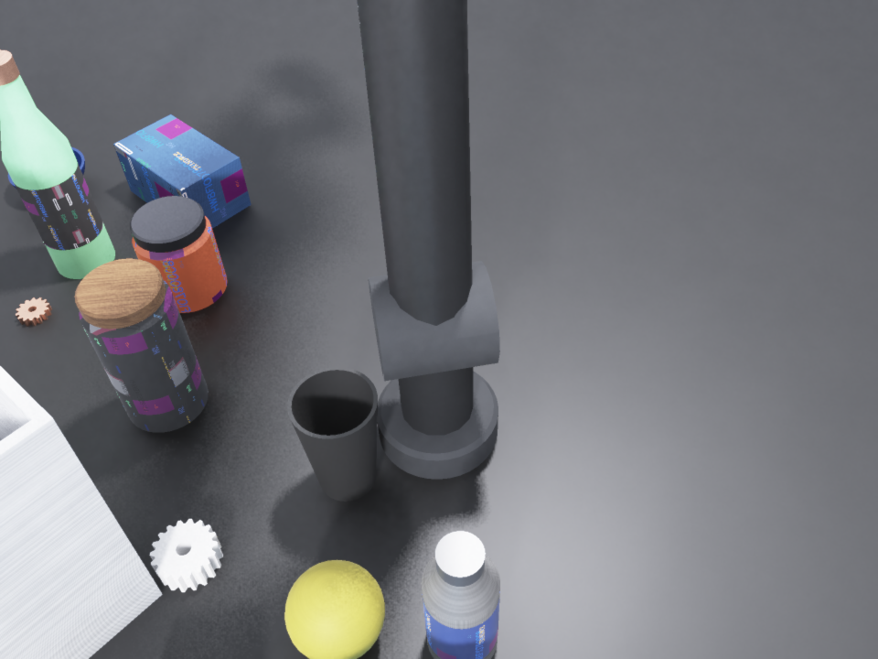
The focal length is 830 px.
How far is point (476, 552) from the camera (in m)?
0.503
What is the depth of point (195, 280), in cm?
79.0
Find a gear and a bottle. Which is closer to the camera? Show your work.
Gear: at (187, 555), depth: about 62.3 cm
Bottle: at (461, 599), depth: about 50.8 cm
Compare the depths: 50.8 < 62.3
Closer to the camera: bottle
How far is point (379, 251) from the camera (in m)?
0.874
